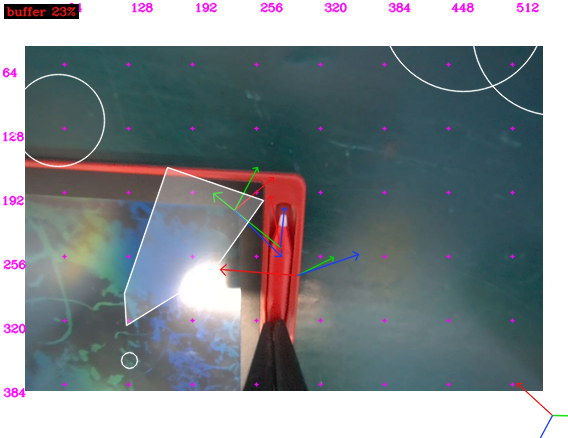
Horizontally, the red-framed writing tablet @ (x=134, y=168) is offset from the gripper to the left.
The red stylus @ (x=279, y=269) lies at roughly 3 inches from the camera.
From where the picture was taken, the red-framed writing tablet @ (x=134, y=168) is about 3 inches away.
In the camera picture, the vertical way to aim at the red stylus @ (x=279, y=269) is up.
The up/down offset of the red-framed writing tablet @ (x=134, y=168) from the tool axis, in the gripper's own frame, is 3 inches up.
